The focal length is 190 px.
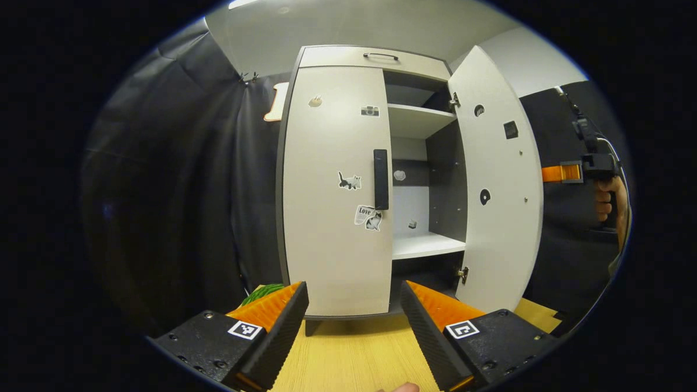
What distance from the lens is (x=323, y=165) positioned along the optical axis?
418 millimetres

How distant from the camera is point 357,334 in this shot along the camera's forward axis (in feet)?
1.485

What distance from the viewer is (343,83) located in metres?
0.430

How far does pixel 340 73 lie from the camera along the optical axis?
0.432 m

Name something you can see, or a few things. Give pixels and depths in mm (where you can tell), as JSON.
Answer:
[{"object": "pale wooden desk", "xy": [354, 358]}, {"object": "shoe cabinet", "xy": [343, 188], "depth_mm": 420}]

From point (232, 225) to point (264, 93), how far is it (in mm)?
814

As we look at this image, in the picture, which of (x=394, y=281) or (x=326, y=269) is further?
(x=394, y=281)

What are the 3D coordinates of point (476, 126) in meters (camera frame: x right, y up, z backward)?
(0.340, 0.219, -0.385)

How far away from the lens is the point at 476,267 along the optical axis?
0.382 meters

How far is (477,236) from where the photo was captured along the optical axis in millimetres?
398

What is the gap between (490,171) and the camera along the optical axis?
0.352m

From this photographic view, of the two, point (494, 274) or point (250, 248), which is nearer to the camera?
point (494, 274)

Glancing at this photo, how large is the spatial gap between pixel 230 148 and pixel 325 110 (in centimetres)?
63.8

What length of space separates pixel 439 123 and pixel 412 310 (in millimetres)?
622

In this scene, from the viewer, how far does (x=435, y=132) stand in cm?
63.1

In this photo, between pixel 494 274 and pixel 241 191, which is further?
pixel 241 191

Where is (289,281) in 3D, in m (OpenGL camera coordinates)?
(-0.148, -0.239, -0.406)

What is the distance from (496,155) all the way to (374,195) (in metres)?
0.317
